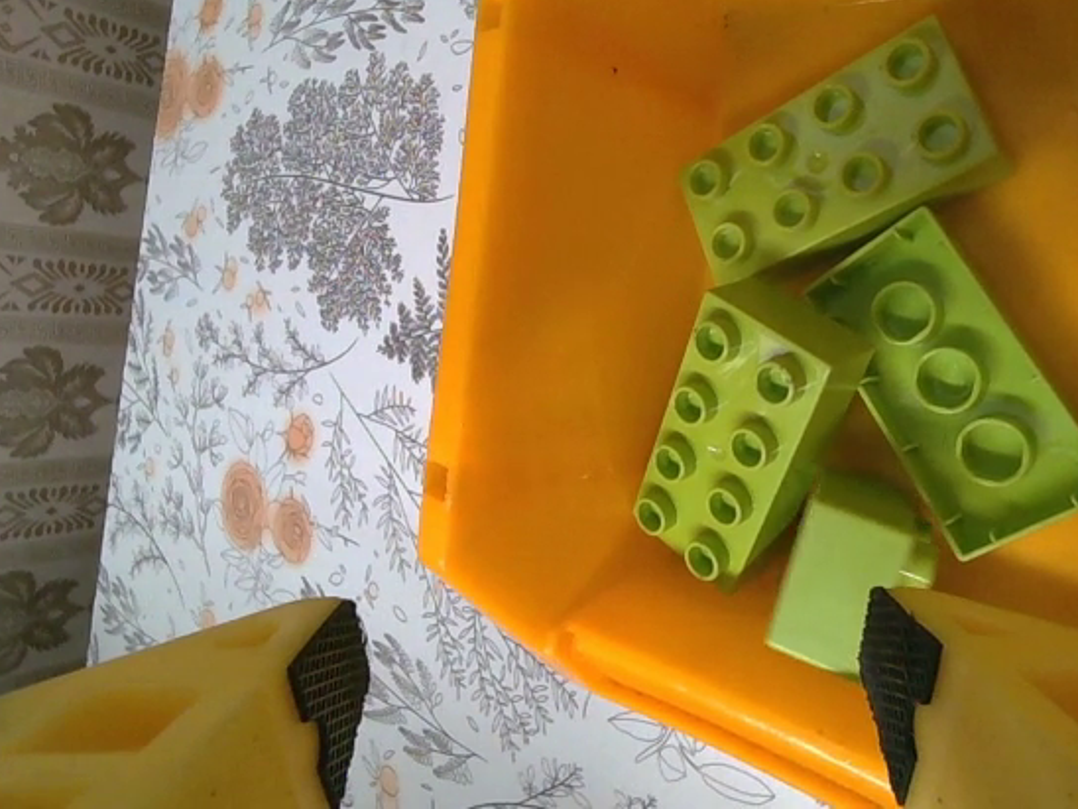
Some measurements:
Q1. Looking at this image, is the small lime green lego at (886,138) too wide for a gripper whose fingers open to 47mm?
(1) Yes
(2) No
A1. (2)

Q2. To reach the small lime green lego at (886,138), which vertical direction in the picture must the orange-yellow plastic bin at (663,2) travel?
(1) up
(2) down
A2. (2)

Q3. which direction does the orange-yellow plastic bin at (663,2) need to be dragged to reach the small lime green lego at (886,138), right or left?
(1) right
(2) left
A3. (1)

